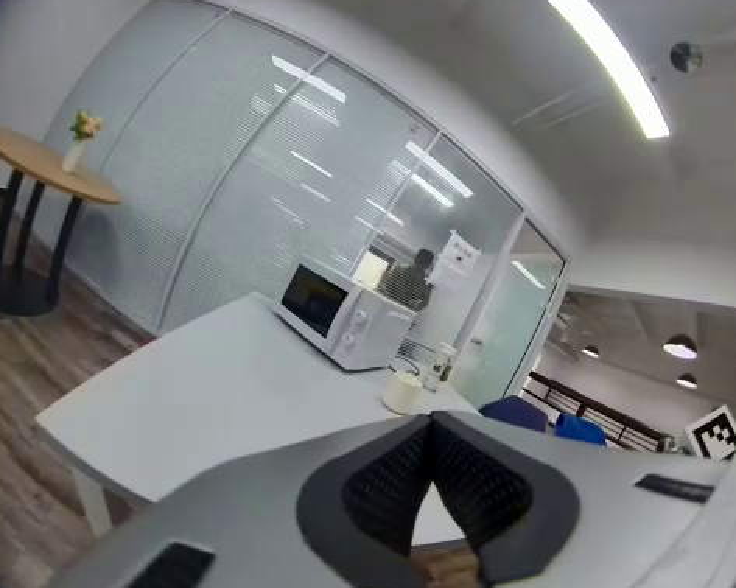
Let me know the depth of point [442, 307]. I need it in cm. About 182.5 cm.
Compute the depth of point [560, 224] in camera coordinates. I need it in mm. 1986 mm or so.
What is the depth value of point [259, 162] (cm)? 142.7 cm.
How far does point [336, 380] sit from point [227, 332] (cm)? The distance is about 30.0 cm.
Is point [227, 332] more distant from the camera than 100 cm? no
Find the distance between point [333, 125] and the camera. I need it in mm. Approximately 1470 mm.
